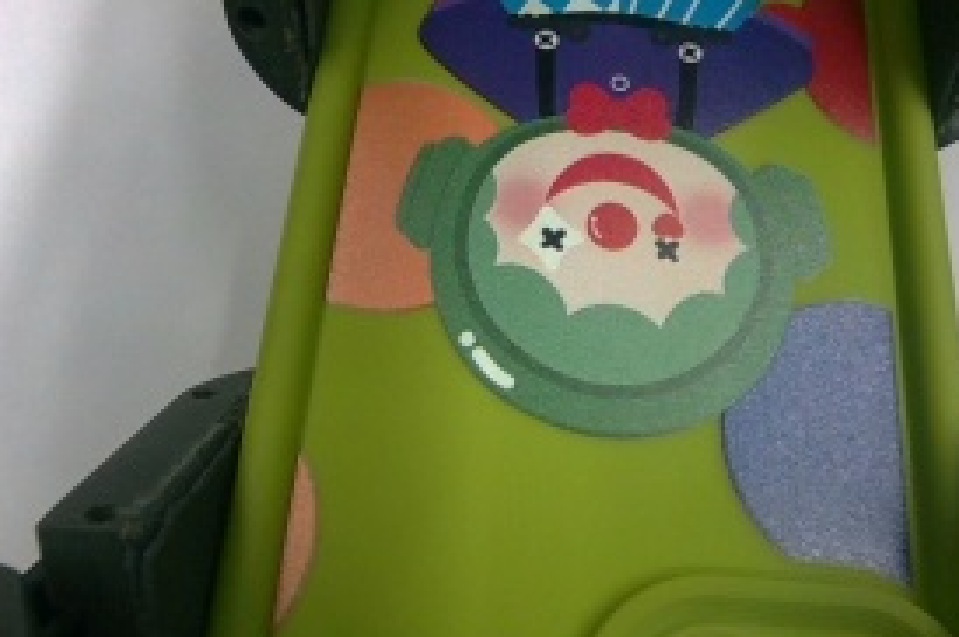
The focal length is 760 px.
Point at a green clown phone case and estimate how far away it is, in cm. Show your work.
Position in the image: (603, 554)
Opposite edges: (260, 360), (957, 360)
Apparent size = 957 − 260 = 697 px
Actual size ≈ 6.7 cm
Depth = focal length × actual size / apparent size = 760 × 6.7 / 697 = 7.3 cm
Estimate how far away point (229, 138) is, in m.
0.172
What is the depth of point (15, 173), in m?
0.166
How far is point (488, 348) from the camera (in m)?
0.073
